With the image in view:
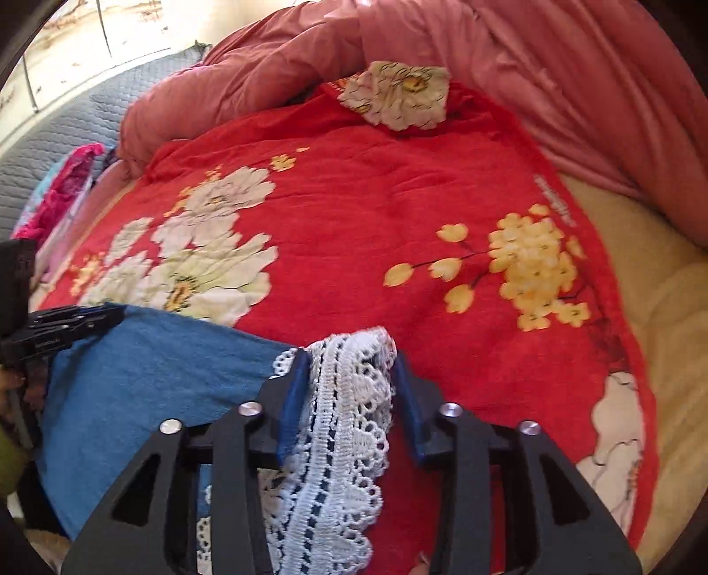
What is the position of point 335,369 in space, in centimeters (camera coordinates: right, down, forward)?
(-0.6, 2.7, 9.0)

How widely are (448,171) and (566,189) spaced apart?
0.366ft

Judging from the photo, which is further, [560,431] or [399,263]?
[399,263]

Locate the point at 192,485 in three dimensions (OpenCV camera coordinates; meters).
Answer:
(-0.044, 0.053, 0.050)

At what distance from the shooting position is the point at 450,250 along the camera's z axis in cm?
14.7

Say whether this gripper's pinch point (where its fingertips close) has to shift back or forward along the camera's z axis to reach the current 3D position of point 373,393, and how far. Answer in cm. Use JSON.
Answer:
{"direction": "back", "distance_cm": 4.3}

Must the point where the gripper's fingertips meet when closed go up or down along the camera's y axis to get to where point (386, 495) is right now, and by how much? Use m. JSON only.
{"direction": "down", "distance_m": 0.036}

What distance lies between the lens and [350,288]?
0.15 meters

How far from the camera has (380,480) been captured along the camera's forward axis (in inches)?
3.18

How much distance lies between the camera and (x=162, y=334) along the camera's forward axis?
5.54 inches

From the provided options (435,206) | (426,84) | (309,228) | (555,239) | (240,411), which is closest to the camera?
(240,411)

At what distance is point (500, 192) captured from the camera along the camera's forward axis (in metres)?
0.17

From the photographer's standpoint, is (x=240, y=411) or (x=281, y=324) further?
(x=281, y=324)

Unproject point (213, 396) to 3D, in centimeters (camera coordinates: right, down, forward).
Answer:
(-6.3, 4.8, 10.5)

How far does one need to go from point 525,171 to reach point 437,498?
0.797 feet

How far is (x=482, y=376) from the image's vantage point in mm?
100

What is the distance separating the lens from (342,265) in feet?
0.54

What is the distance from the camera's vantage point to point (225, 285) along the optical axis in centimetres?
17.9

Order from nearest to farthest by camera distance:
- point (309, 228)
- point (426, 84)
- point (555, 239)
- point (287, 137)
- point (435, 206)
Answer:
point (555, 239) < point (435, 206) < point (309, 228) < point (426, 84) < point (287, 137)

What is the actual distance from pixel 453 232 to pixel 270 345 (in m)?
0.12

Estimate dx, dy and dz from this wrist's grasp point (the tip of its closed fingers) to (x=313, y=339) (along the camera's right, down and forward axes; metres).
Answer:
(-0.020, -0.012, 0.006)

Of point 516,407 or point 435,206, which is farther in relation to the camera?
point 435,206

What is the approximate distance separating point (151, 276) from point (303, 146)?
0.24 metres

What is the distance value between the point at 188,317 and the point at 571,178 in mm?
366

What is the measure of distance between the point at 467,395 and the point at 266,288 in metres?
0.13

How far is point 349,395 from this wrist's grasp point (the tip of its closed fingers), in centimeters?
4.4

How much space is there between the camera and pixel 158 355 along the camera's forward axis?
129mm
